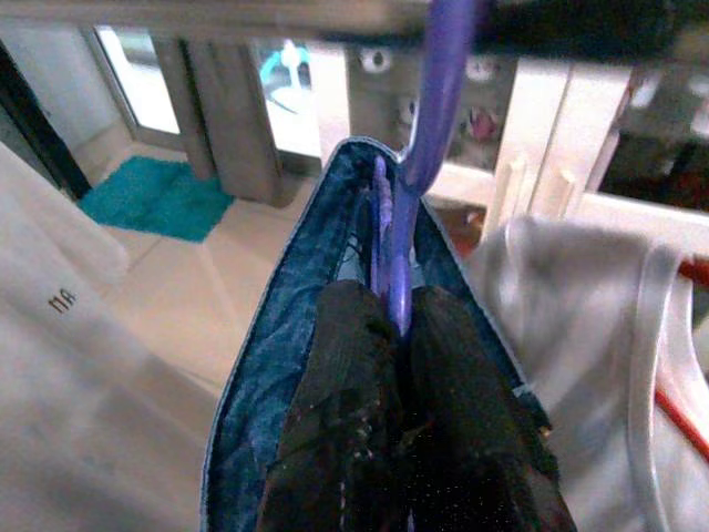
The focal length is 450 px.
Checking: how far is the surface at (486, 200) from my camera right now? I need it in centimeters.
67.2
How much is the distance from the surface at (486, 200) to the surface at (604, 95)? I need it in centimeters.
20.8
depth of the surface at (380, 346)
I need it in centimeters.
7.1
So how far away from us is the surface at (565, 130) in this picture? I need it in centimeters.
55.3
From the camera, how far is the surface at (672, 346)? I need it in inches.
7.1
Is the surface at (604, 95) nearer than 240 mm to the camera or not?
no
